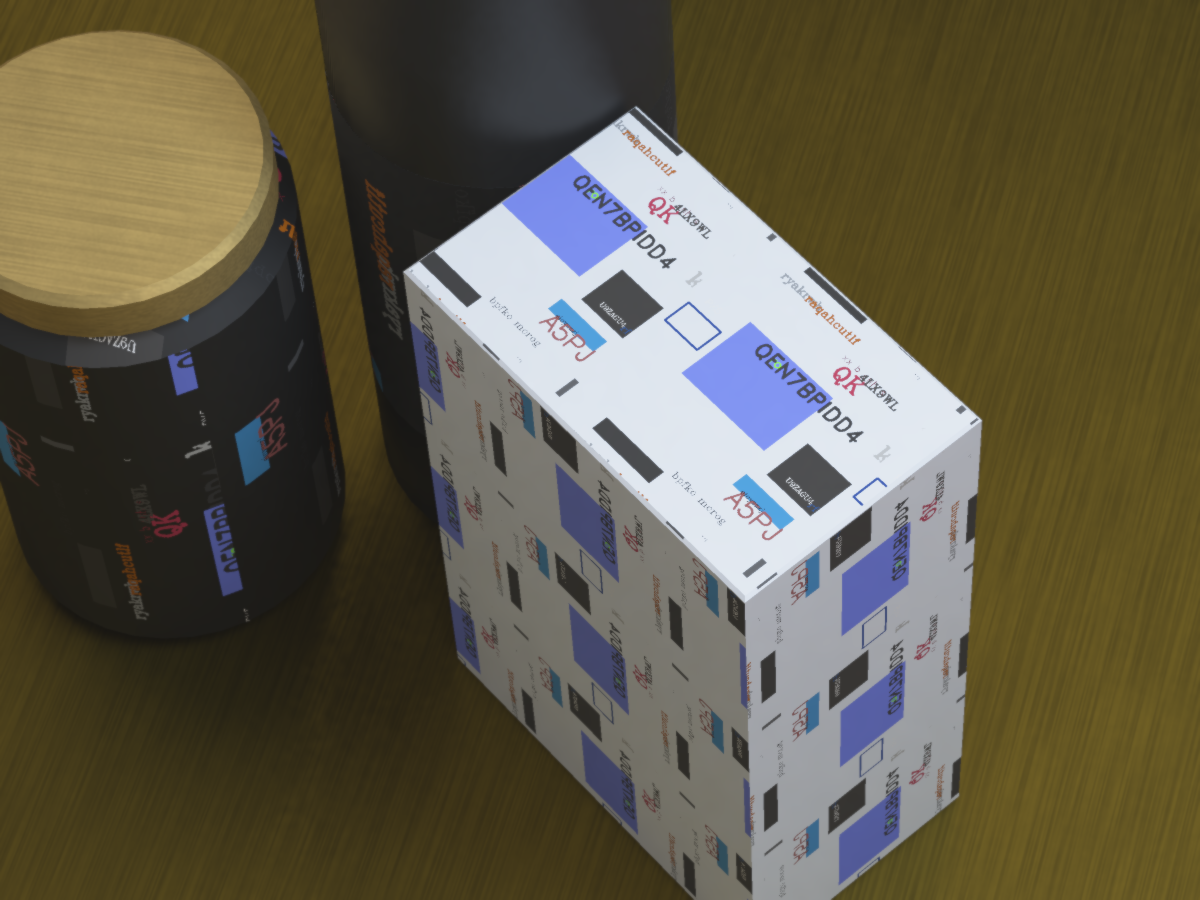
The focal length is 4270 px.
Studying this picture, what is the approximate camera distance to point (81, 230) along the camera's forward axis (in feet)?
3.00

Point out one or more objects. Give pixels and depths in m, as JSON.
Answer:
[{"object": "box", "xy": [698, 520], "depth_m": 0.846}]

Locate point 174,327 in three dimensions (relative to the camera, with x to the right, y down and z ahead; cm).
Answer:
(-9.2, -2.6, 92.0)

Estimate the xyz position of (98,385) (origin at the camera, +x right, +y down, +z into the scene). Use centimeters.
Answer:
(-10.9, -1.4, 92.5)

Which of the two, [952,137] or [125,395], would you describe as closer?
[125,395]

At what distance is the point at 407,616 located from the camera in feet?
3.37

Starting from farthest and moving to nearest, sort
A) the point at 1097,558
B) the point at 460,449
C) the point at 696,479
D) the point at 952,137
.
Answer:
the point at 952,137
the point at 1097,558
the point at 460,449
the point at 696,479

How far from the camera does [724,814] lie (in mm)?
926

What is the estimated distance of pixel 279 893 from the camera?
987 mm

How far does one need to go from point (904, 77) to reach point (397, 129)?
24.2 cm

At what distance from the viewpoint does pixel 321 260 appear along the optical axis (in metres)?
1.08

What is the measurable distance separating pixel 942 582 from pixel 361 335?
0.733 ft

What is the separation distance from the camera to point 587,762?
3.229 feet

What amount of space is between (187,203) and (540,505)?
101mm

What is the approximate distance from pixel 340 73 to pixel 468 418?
0.08m

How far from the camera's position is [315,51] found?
111.9cm

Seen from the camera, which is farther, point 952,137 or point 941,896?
point 952,137

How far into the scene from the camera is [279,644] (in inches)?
40.27
